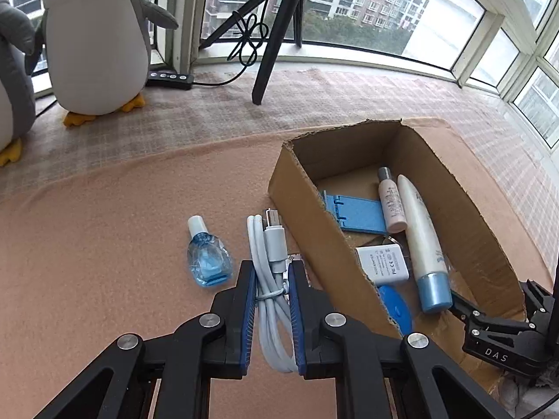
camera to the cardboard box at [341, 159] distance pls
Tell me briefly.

258 mm.

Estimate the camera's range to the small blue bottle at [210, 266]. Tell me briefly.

Roughly 178 mm from the viewpoint.

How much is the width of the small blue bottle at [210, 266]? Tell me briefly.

28 mm or so.

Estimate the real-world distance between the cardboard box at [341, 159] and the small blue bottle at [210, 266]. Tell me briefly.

Approximately 161 mm.

